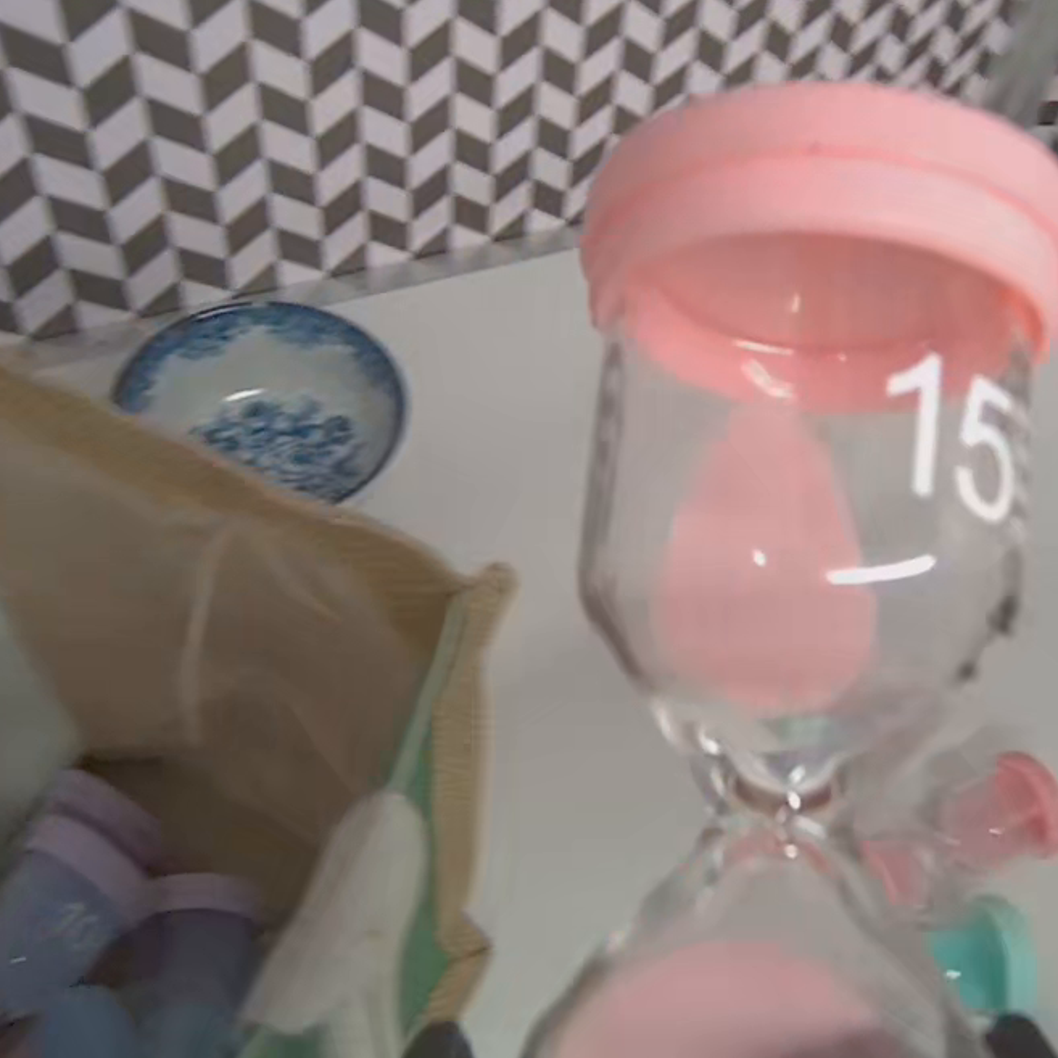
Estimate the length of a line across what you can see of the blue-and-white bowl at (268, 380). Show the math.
Physical size ≈ 12.5 cm
Opposite edges: (162, 330), (397, 442)
Apparent size = sqrt((397 - 162)^2 + (442 - 330)^2) = 260 px
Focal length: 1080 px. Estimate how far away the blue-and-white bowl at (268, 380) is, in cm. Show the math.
Distance from the camera = focal length * physical size / apparent size = 1080 * 12.5 / 260 = 51.9 cm
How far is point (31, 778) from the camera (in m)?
0.385
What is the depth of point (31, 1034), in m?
0.327
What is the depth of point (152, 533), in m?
0.277
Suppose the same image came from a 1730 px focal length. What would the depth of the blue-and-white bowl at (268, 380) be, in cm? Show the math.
Distance from the camera = focal length * physical size / apparent size = 1730 * 12.5 / 260 = 83.2 cm
